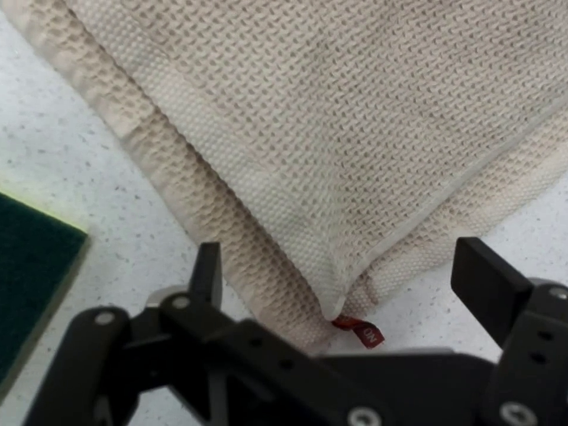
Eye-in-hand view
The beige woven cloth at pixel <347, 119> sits 212 millimeters from the camera.
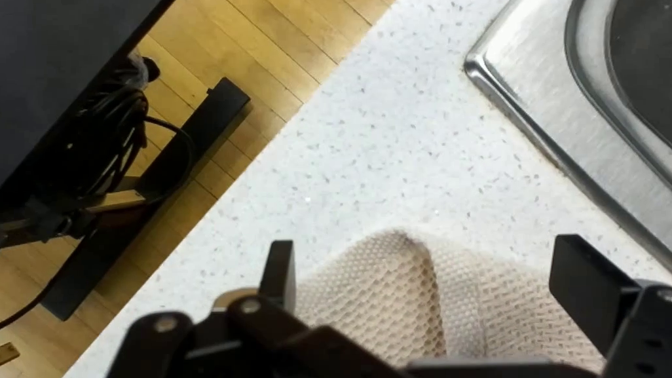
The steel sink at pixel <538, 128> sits 236 millimeters from the camera.
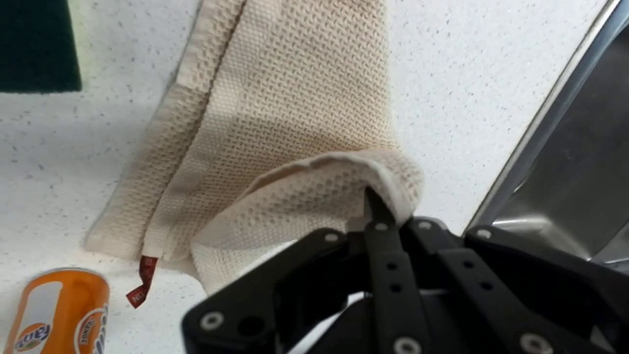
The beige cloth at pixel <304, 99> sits 251 millimeters from the camera.
